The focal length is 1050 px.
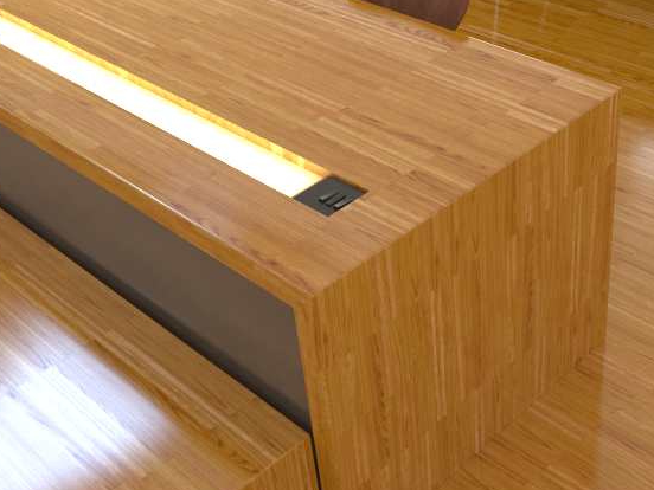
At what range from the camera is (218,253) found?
1.63 m

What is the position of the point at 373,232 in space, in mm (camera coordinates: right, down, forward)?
(71, -19, 1582)

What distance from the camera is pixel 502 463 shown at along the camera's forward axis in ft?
6.50

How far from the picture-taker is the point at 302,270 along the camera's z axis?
1525 mm

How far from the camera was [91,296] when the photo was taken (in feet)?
6.69

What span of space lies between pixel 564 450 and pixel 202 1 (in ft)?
4.08

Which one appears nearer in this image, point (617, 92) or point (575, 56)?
point (617, 92)

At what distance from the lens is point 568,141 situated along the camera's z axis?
1.80 m

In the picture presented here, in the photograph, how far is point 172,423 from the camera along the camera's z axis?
1.75 meters

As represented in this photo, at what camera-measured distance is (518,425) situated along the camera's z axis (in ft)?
6.73

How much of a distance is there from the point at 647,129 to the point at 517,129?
4.03ft

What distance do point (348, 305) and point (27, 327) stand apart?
74cm

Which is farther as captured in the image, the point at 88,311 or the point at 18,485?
the point at 88,311

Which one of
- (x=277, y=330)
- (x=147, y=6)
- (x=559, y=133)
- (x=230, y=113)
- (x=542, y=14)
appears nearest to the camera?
(x=277, y=330)

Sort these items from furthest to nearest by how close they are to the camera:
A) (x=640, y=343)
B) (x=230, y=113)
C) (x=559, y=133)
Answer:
1. (x=640, y=343)
2. (x=230, y=113)
3. (x=559, y=133)

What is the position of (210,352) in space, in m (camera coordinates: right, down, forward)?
(-0.21, 0.19, 1.88)

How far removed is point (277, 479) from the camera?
168 centimetres

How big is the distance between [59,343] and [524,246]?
33.7 inches

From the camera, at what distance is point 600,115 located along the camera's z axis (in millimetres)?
1842

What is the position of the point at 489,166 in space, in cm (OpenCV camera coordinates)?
(26, -13, 170)

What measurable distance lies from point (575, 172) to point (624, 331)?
52 centimetres

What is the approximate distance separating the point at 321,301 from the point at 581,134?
0.62 m

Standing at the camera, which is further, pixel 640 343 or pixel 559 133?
pixel 640 343
